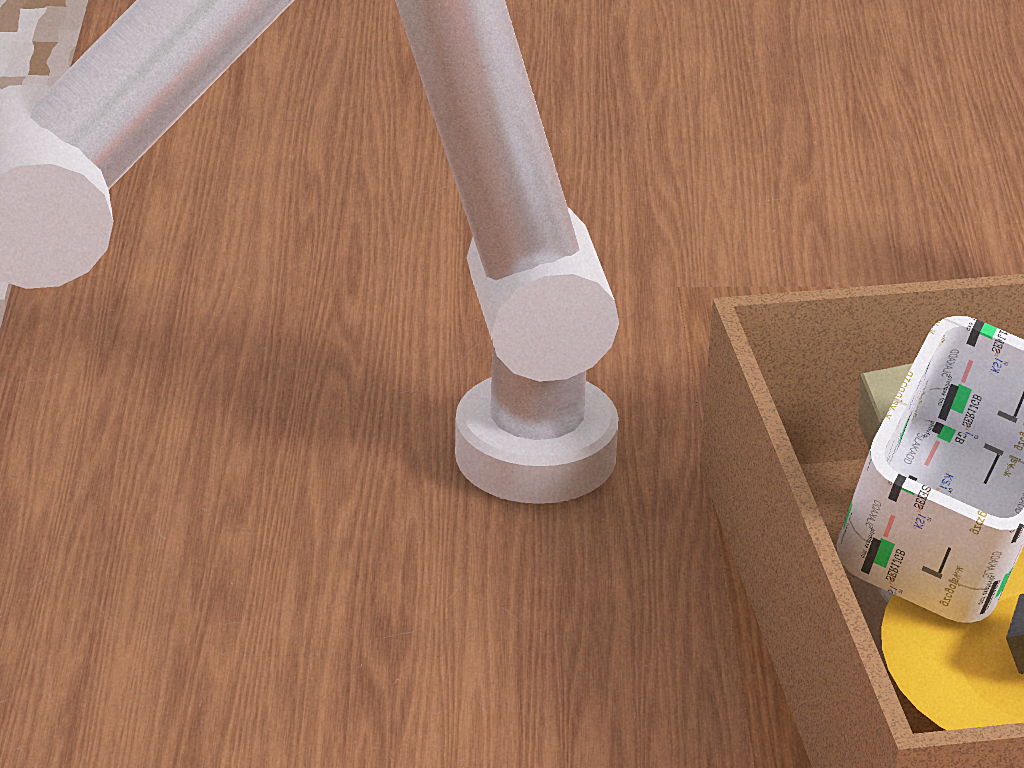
nearest to cam (the spot at 807,435|the spot at 898,728) ... spot at 898,728
the spot at 122,58 z-depth (centimeters) ... 147
the bin at 954,455 depth value (centimeters) ... 161
deeper object, the spot at 719,311 vs the spot at 459,259 ... spot at 459,259
the spot at 174,87 z distance from camera (centimeters) ... 147
measured depth of the spot at 497,275 (centimeters) ... 166
range the bin at 954,455 to the spot at 898,728 (centimeters) ... 26
